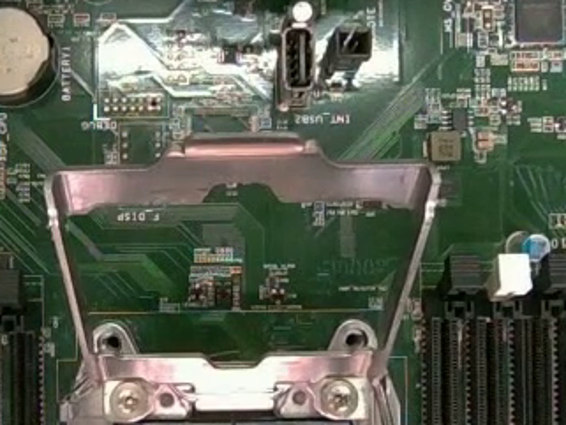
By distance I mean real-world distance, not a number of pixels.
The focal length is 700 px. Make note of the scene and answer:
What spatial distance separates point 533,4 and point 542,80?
0.059ft

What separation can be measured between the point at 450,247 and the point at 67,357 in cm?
9.3

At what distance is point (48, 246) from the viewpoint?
0.519 feet

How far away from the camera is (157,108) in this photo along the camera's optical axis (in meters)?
0.165

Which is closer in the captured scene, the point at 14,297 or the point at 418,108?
the point at 14,297

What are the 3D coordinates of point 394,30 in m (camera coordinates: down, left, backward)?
(-0.042, -0.025, -0.173)

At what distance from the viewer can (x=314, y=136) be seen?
6.62 inches

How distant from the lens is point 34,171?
0.160 m

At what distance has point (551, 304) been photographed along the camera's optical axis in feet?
0.511

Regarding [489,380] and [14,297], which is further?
[489,380]

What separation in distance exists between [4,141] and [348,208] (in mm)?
82

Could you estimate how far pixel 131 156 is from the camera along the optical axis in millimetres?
163

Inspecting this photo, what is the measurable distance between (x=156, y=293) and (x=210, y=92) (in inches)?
1.92

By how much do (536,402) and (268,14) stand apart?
10.9 cm

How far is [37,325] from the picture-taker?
0.508ft

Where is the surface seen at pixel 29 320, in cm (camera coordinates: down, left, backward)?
(2.5, 5.9, -15.4)

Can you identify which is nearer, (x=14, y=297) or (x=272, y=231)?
(x=14, y=297)

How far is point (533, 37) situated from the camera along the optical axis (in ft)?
0.578

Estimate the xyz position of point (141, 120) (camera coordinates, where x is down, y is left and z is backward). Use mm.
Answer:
(-21, 33, -164)

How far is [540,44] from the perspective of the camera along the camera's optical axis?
17.6cm

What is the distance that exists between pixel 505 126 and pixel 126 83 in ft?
0.293
